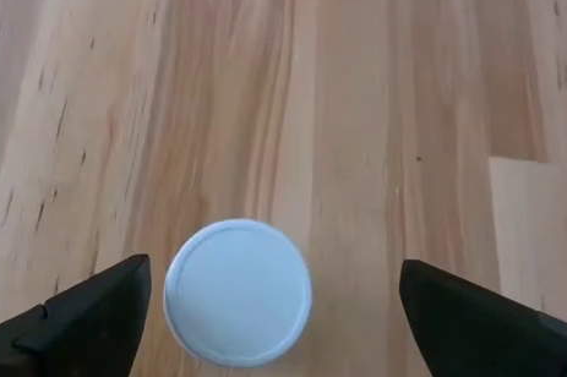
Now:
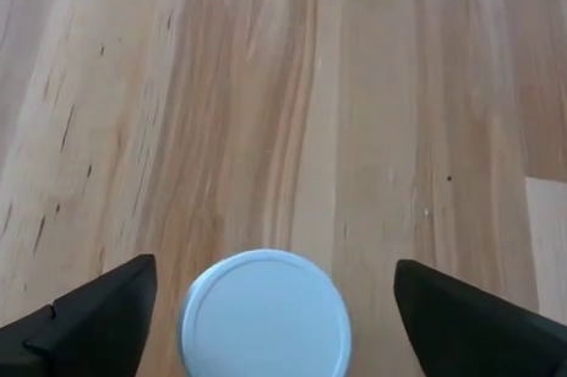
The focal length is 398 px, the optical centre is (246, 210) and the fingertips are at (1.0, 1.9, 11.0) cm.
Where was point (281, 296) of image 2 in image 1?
[253, 258]
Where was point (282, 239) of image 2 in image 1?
[263, 217]
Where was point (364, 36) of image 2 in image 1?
[339, 28]
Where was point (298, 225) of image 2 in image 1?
[277, 204]
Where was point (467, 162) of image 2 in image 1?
[435, 143]
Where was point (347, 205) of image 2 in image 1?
[323, 184]
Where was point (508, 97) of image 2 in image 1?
[475, 83]
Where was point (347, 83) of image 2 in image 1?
[323, 72]
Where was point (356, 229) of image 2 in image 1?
[332, 206]
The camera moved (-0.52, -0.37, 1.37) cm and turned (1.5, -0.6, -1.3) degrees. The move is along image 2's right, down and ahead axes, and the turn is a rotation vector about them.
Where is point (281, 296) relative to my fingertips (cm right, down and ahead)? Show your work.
In image 1: (253, 258)
Lens distortion: small
Corrected for the turn = (253, 258) rotated by (-1.5, 0.6, 1.3) degrees = (256, 269)
Disparity in y = 269 - 296 = -27 px
Pixels from centre = 269 - 210 = 59 px
Depth = (focal length * move down - pixels from centre * move ahead) / disparity = (398 * (-0.37) - 59 * 1.37) / (-27) = (-147.26 - 80.83) / (-27) = -228.09 / (-27) = 8.4 cm
Right of the camera = (x - centre x) * depth / focal length = (281 - 246) * 8.4 / 398 = 0.7 cm
Down from the camera = (y - centre y) * depth / focal length = (296 - 210) * 8.4 / 398 = 1.8 cm
Offset = (right, down, depth) - fingertips = (0.7, 1.8, 8.4) - (1.0, 1.9, 11.0) = (-0.3, -0.1, -2.6) cm
Between the fingers? yes
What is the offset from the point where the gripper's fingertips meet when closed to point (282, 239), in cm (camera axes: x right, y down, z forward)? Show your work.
In image 1: (263, 217)
Lens distortion: small
Corrected for the turn = (263, 217) rotated by (-1.5, 0.6, 1.3) degrees = (267, 228)
Disparity in x = 267 - 282 = -15 px
Pixels from centre = 267 - 246 = 21 px
Depth = (focal length * move right - pixels from centre * move ahead) / disparity = (398 * (-0.52) - 21 * 1.37) / (-15) = (-206.96 - 28.77) / (-15) = -235.73 / (-15) = 15.7 cm
Right of the camera = (x - centre x) * depth / focal length = (282 - 246) * 15.7 / 398 = 1.4 cm
Down from the camera = (y - centre y) * depth / focal length = (239 - 210) * 15.7 / 398 = 1.1 cm
Offset = (right, down, depth) - fingertips = (1.4, 1.1, 15.7) - (1.0, 1.9, 11.0) = (0.4, -0.8, 4.7) cm
Between the fingers? no
